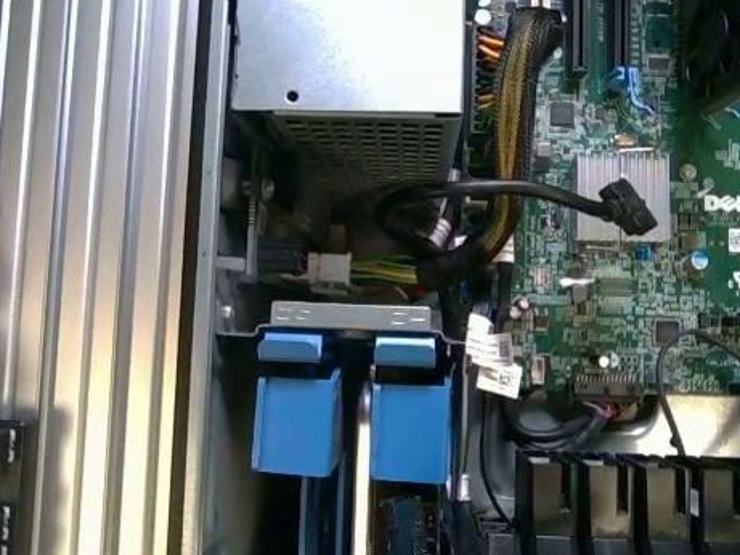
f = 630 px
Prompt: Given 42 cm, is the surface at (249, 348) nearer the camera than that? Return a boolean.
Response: True

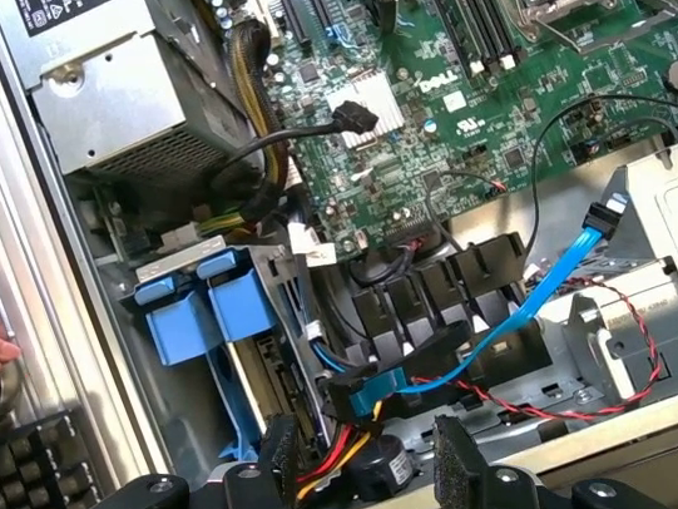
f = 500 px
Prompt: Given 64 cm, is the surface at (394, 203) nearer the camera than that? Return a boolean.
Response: True

